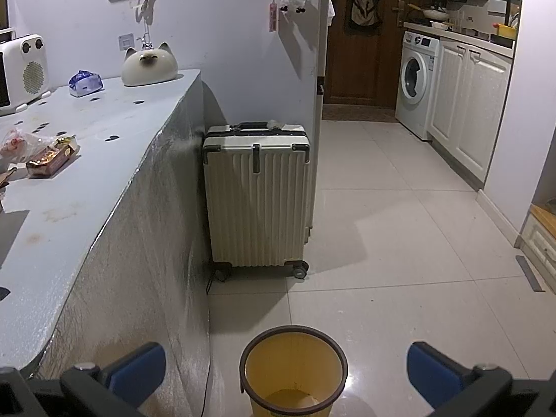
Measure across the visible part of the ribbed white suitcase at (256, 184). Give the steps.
Actual size: about 51.3 cm
Edge pixels: (256, 123), (258, 265)
Size in pixels = sqrt((258 - 256)^2 + (265 - 123)^2) = 142 px
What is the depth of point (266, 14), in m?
1.054
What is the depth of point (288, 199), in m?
1.235
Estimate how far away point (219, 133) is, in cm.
118.2
